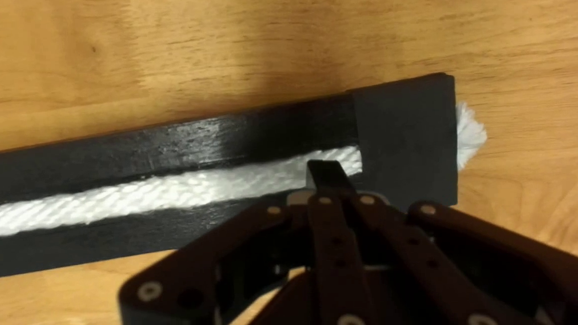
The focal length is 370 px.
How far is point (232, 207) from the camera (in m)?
0.197
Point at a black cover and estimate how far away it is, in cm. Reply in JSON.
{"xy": [392, 117], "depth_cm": 18.4}
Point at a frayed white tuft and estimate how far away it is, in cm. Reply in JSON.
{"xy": [472, 134], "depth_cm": 18.8}
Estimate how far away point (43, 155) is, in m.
0.187
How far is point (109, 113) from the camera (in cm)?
23.5
